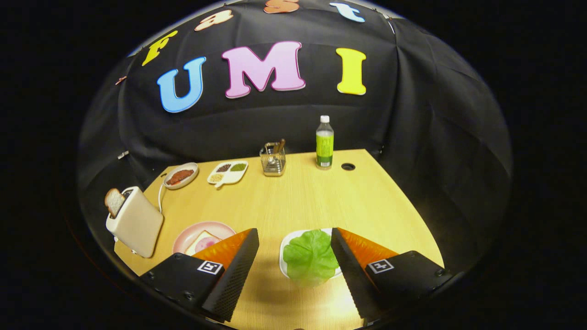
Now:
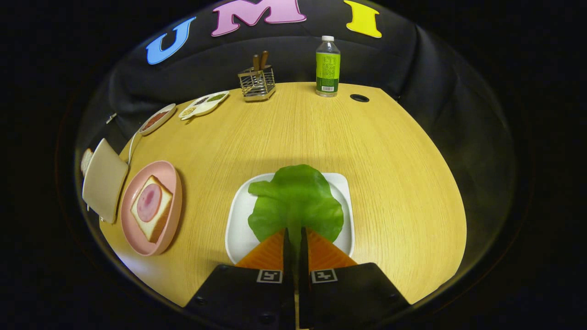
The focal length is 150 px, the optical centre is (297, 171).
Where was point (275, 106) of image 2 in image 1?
[289, 181]
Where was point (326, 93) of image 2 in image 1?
[324, 167]
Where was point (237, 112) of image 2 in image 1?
[262, 186]
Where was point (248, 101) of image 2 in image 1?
[267, 175]
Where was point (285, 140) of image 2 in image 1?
[302, 210]
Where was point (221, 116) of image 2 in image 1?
[249, 188]
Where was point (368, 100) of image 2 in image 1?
[354, 167]
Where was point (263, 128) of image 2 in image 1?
[285, 201]
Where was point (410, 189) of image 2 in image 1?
[382, 231]
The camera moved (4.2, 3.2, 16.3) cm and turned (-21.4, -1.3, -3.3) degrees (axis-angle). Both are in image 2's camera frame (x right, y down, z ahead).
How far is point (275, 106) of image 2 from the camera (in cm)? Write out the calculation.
In image 1: (289, 181)
Lens distortion: too large to triangulate
Depth ≈ 34.7 cm
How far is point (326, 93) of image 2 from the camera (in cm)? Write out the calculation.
In image 1: (324, 167)
Lens distortion: too large to triangulate
Depth ≈ 36.2 cm
